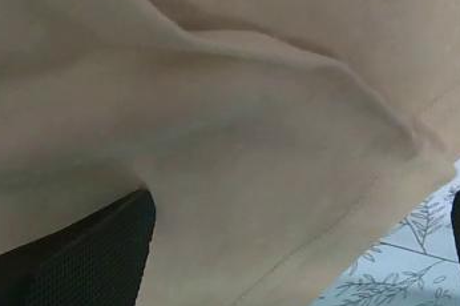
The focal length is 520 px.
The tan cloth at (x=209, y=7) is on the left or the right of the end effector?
Left
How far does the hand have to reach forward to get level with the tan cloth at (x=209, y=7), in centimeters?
2.5 centimeters
